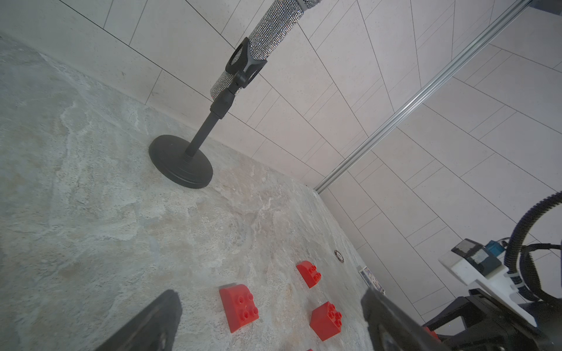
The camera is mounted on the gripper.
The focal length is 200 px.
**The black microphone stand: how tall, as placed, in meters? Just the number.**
0.195

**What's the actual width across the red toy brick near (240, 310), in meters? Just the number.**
0.033

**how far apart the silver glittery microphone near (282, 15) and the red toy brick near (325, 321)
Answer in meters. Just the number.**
0.399

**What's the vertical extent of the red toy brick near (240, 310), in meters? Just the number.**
0.018

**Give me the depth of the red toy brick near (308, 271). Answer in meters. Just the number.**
0.374

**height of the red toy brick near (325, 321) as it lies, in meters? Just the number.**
0.037

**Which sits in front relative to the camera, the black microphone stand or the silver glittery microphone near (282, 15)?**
silver glittery microphone

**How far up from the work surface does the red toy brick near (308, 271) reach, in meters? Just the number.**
0.022

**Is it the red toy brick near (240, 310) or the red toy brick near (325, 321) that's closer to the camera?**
red toy brick near (240, 310)

